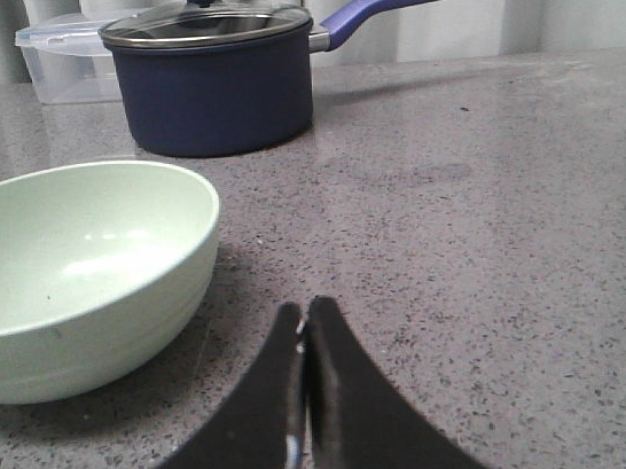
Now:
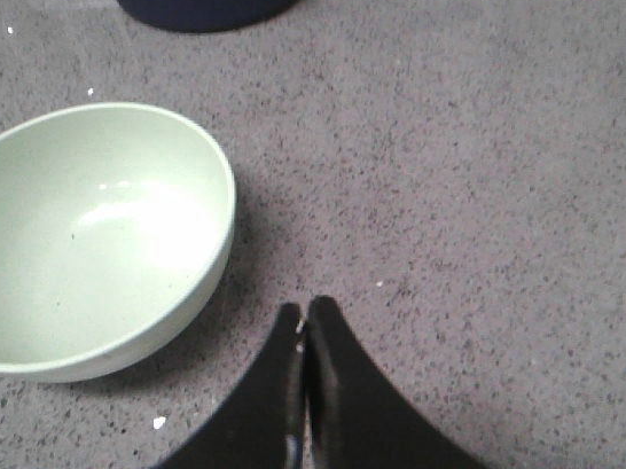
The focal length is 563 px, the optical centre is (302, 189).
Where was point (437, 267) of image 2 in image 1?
[437, 319]
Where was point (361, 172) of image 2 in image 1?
[355, 246]
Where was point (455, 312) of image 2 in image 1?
[460, 357]
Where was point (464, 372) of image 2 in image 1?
[476, 413]
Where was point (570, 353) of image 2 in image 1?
[597, 392]
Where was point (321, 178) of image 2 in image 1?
[314, 252]
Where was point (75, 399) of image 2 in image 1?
[10, 447]
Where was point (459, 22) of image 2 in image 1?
[446, 145]
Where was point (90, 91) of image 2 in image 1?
hidden
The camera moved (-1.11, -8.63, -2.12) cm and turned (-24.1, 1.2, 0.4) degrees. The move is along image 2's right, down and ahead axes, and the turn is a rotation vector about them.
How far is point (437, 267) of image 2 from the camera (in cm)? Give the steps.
Match in image 1: (437, 319)
Lens distortion: small
Corrected for the turn = (437, 319) rotated by (24.1, -1.2, -0.4) degrees = (424, 78)
Parallax in y = 78 - 267 = -189 px
Pixels from centre = 78 - 189 = -111 px
Depth = (focal length * move down - pixels from centre * move ahead) / parallax = (563 * (-8.63) - (-111) * (-2.12)) / (-189) = (-4858.69 - 235.32) / (-189) = -5094.01 / (-189) = 27.0 cm
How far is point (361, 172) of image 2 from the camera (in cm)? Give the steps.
Match in image 1: (355, 246)
Lens distortion: small
Corrected for the turn = (355, 246) rotated by (24.1, -1.2, -0.4) degrees = (345, 2)
Parallax in y = 2 - 172 = -170 px
Pixels from centre = 2 - 189 = -187 px
Depth = (focal length * move down - pixels from centre * move ahead) / parallax = (563 * (-8.63) - (-187) * (-2.12)) / (-170) = (-4858.69 - 396.44) / (-170) = -5255.13 / (-170) = 30.9 cm
